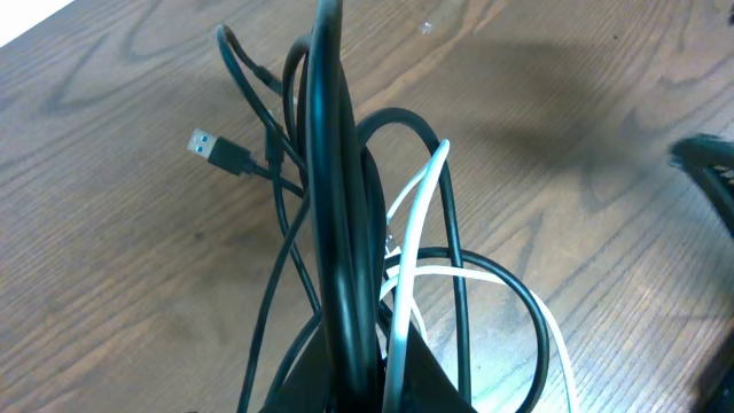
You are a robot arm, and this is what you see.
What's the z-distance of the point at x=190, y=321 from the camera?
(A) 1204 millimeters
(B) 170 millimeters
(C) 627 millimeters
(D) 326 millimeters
D
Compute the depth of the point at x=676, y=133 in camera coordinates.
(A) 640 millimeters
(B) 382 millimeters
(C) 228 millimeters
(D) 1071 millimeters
B
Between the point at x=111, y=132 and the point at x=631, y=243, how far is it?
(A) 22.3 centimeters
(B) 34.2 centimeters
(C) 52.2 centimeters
C
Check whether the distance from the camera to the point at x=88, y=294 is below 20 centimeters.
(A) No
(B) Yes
A
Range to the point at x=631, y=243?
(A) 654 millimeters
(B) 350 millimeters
B
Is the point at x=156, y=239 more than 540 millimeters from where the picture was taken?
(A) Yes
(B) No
B
